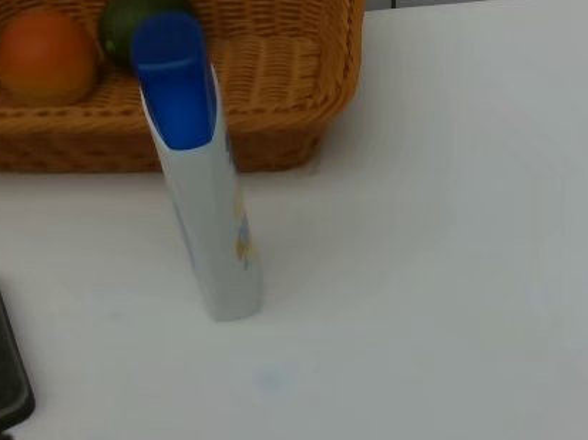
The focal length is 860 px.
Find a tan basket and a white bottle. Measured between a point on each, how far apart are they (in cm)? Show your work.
Tan basket: pixel (281, 12), depth ≈ 63.3 cm
White bottle: pixel (180, 90), depth ≈ 35.8 cm
Gap across the image ≈ 11.1 cm
Depth gap = 63.3 - 35.8 = 27.5 cm
Total distance = sqrt(gap across the image^2 + depth gap^2) = sqrt(11.1^2 + 27.5^2) = 29.7 cm
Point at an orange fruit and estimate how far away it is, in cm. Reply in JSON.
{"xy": [46, 59], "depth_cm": 56.6}
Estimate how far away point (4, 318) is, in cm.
46.1
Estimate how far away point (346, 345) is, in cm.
45.3
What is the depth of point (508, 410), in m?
0.420
